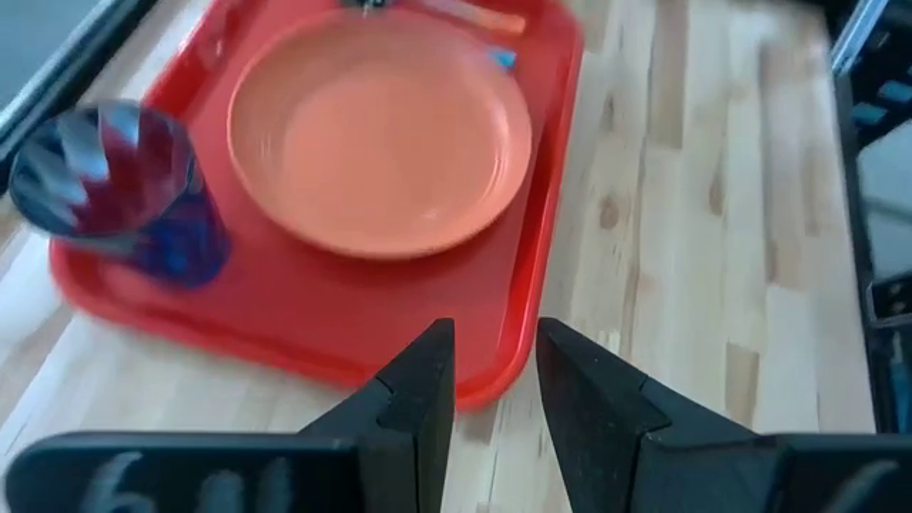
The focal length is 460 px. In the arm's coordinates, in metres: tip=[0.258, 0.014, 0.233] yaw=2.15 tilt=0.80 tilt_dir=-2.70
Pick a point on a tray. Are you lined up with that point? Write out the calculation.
Tray: at (305, 311)
Where the gripper would land if lowered straight down: (430, 433)
Offset right in the image ≈ -0.097 m
Offset up in the image ≈ 0.085 m
Image right, in the arm's axes = (cos(yaw), sin(yaw)) = (cos(2.15), sin(2.15)) = (-0.547, 0.837)
Image up, in the arm's axes = (-sin(yaw), cos(yaw)) = (-0.837, -0.547)
Move = offset right * image right + offset up * image up = -0.097 * (-0.547, 0.837) + 0.085 * (-0.837, -0.547) = (-0.018, -0.128) m
Target = tip + move = (0.258, 0.014) + (-0.018, -0.128) = (0.240, -0.114) m
Length of the move = sqrt((-0.018)^2 + (-0.128)^2) = 0.129 m
Lined up (within 0.02 m)? 0.129 >= 0.02, so no
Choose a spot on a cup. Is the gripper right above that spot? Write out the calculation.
Cup: at (109, 190)
Where the gripper would land if lowered straight down: (430, 433)
Offset right in the image ≈ -0.218 m
Offset up in the image ≈ 0.140 m
Image right, in the arm's axes = (cos(yaw), sin(yaw)) = (cos(2.15), sin(2.15)) = (-0.547, 0.837)
Image up, in the arm's axes = (-sin(yaw), cos(yaw)) = (-0.837, -0.547)
Move = offset right * image right + offset up * image up = -0.218 * (-0.547, 0.837) + 0.140 * (-0.837, -0.547) = (0.002, -0.259) m
Target = tip + move = (0.258, 0.014) + (0.002, -0.259) = (0.260, -0.245) m
Length of the move = sqrt(0.002^2 + (-0.259)^2) = 0.259 m
Lined up (within 0.02 m)? 0.259 >= 0.02, so no
